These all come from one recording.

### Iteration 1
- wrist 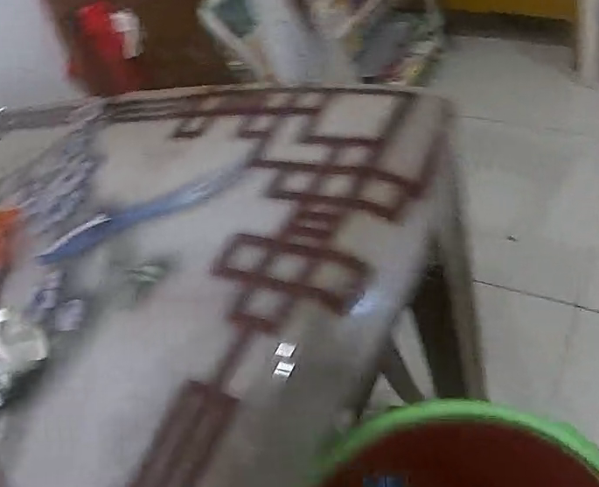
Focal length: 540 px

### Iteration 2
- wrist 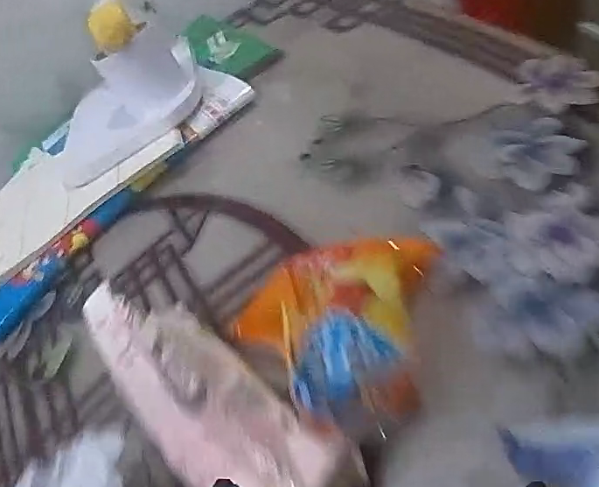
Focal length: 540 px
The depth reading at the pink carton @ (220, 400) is 21.4 cm.
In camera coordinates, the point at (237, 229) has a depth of 35.5 cm.
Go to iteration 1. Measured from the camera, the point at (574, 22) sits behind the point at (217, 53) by 92.6 cm.
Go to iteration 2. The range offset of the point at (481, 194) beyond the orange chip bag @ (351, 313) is 10.1 cm.
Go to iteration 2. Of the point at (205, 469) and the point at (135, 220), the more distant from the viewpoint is the point at (135, 220).
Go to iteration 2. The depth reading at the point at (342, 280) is 21.0 cm.
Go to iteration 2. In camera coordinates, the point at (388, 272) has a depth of 21.7 cm.
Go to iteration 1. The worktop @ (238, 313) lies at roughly 33.1 cm from the camera.
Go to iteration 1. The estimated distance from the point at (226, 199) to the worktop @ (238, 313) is 11.3 cm.
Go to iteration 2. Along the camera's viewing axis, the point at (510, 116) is 32.9 cm out.
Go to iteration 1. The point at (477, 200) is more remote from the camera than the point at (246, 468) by 106.2 cm.
